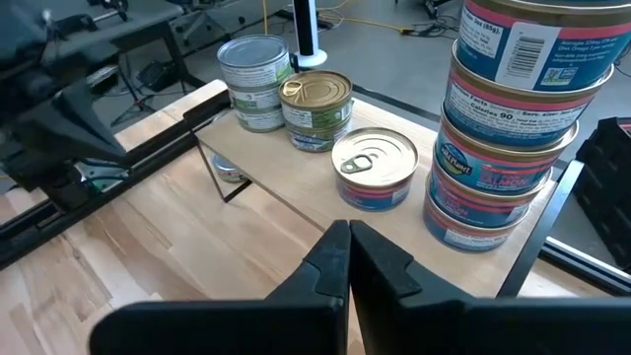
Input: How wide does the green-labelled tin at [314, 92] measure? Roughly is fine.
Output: Approximately 8 centimetres.
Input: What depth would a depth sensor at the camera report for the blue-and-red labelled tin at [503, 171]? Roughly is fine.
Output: Approximately 20 centimetres.
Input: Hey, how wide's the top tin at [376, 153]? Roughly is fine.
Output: Approximately 9 centimetres.
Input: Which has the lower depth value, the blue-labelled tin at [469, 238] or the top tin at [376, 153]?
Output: The blue-labelled tin.
